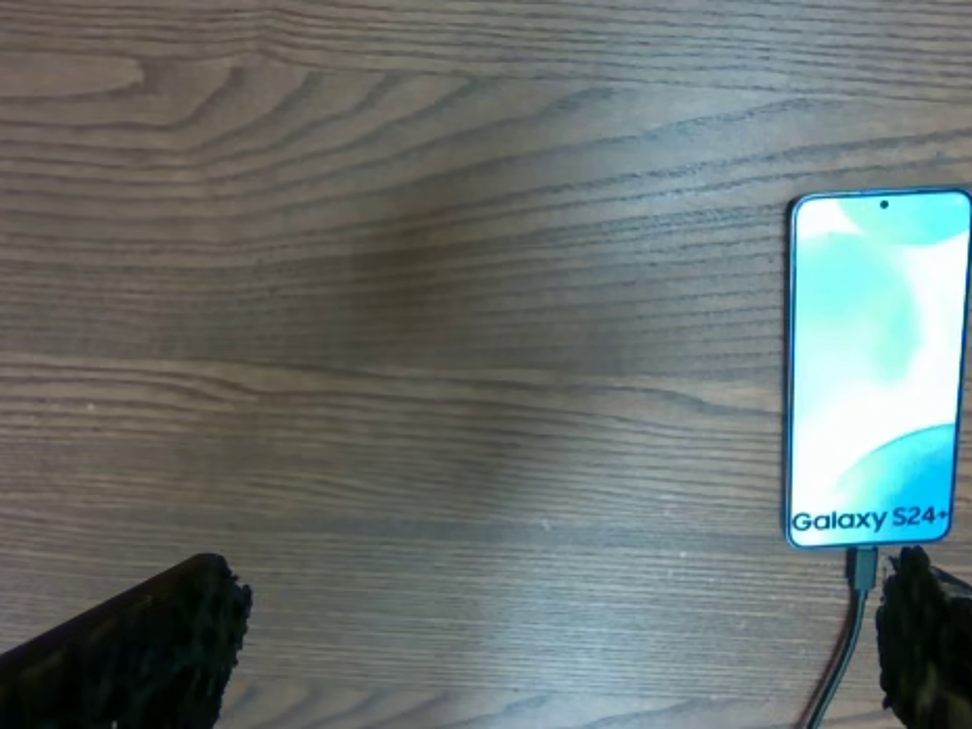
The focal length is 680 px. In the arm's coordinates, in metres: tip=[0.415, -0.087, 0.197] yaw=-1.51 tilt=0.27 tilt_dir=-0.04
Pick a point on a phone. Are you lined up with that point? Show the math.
Phone: pixel (883, 241)
Where the gripper would land: (555, 343)
Gap right in the image ≈ 0.134 m
Gap up in the image ≈ 0.046 m
Image right, in the arm's axes = (cos(yaw), sin(yaw)) = (cos(-1.51), sin(-1.51)) = (0.061, -0.998)
Image up, in the arm's axes = (-sin(yaw), cos(yaw)) = (0.998, 0.061)
Move = gap right * image right + gap up * image up = 0.134 * (0.061, -0.998) + 0.046 * (0.998, 0.061) = (0.054, -0.131) m
New position = tip + move = (0.415, -0.087) + (0.054, -0.131) = (0.469, -0.218) m
Distance to move = sqrt(0.054^2 + (-0.131)^2) = 0.142 m
Lined up (within 0.02 m)? 0.142 >= 0.02, so no
